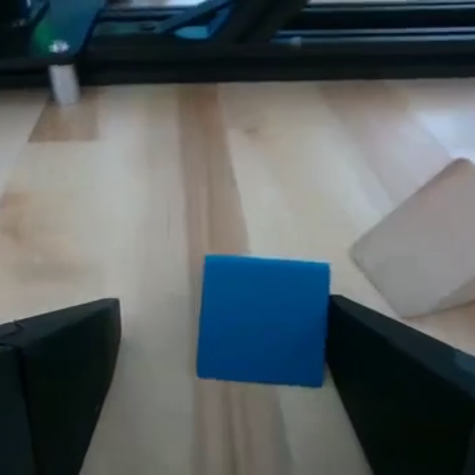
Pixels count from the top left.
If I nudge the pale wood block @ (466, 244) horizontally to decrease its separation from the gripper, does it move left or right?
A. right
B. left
B

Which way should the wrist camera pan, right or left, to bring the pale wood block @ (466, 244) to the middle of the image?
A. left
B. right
B

